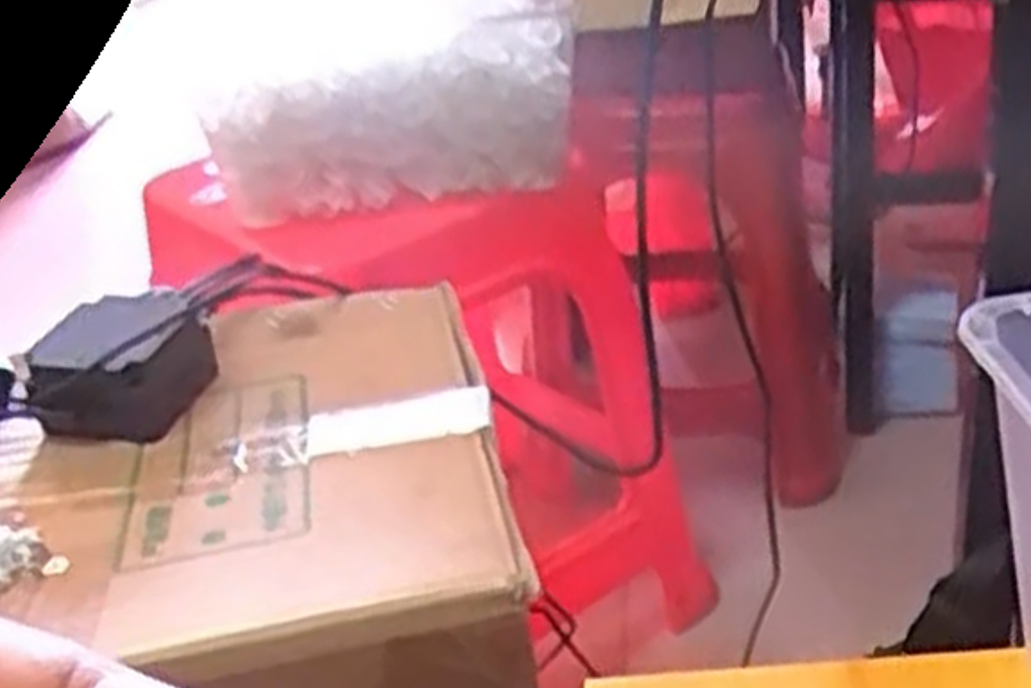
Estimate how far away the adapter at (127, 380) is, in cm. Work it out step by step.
Edge pixels: (26, 363), (218, 364)
Physical span ≈ 10.8 cm
Span in pixels = √((218 − 26)² + (364 − 363)²) = 192 px
Focal length ≈ 1360 px
Distance from the camera = focal length × physical span / span in pixels = 1360 × 10.8 / 192 = 76.5 cm
